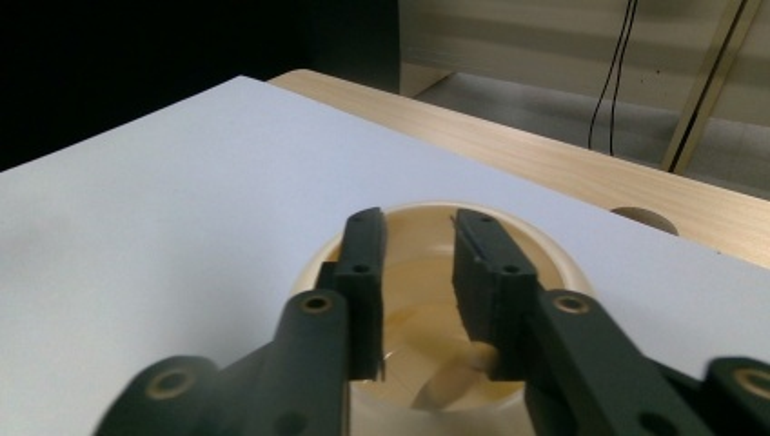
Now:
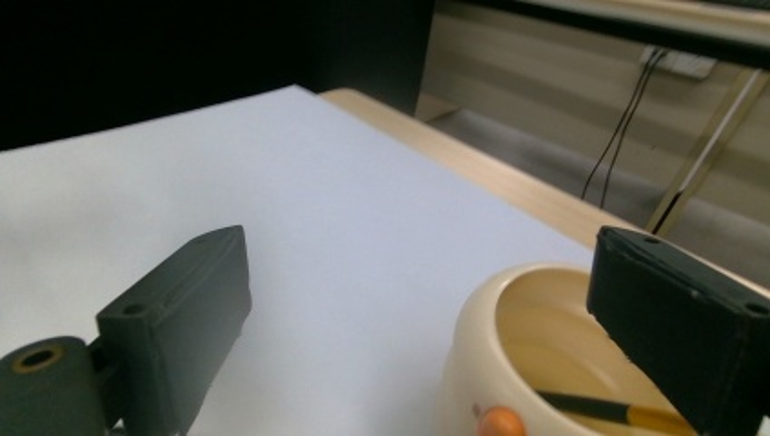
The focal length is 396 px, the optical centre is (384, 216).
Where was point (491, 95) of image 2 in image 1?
[478, 51]
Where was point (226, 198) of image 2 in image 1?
[155, 202]
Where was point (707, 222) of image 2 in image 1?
[731, 142]
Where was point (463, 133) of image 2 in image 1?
[460, 97]
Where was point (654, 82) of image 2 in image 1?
[645, 2]
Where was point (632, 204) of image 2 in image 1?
[648, 138]
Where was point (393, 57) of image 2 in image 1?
[363, 31]
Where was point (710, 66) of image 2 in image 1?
out of view
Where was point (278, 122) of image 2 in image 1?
[219, 116]
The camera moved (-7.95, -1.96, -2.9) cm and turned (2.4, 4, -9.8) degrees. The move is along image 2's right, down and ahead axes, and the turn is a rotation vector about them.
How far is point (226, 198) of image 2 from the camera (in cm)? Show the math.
Same point in image 1: (155, 202)
Lens distortion: small
With the camera's turn undone = (155, 202) rotated by (-2.4, -4, 9.8) degrees = (122, 175)
Disparity in x = 122 − 226 = -104 px
Pixels from centre = 122 − 384 = -262 px
Depth = (focal length × move right − pixels from centre × move ahead) ÷ disparity = (396 × (-7.95) − (-262) × (-2.9)) ÷ (-104) = (-3148.2 − 759.8) ÷ (-104) = -3908 ÷ (-104) = 37.6 cm
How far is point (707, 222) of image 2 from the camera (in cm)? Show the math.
Same point in image 1: (731, 142)
Lens distortion: small
With the camera's turn undone = (731, 142) rotated by (-2.4, -4, 9.8) degrees = (689, 217)
Disparity in x = 689 − 707 = -18 px
Pixels from centre = 689 − 384 = 305 px
Depth = (focal length × move right − pixels from centre × move ahead) ÷ disparity = (396 × (-7.95) − 305 × (-2.9)) ÷ (-18) = (-3148.2 − (-884.5)) ÷ (-18) = -2263.7 ÷ (-18) = 125.8 cm
